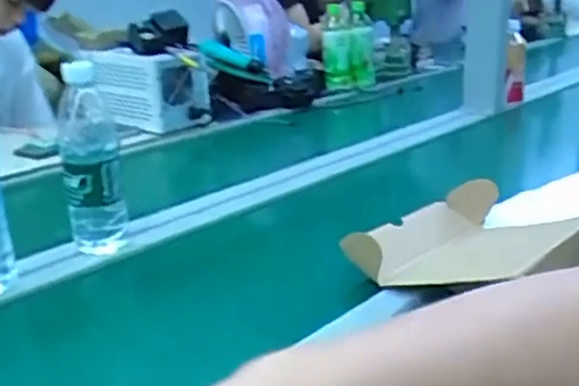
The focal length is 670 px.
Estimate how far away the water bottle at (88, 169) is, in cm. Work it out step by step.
Edge pixels: (77, 61), (103, 255)
Real size ≈ 23.0 cm
Size in the image = sqrt((103 - 77)^2 + (255 - 61)^2) = 196 px
Depth = focal length * real size / size in the image = 670 * 23.0 / 196 = 78.6 cm
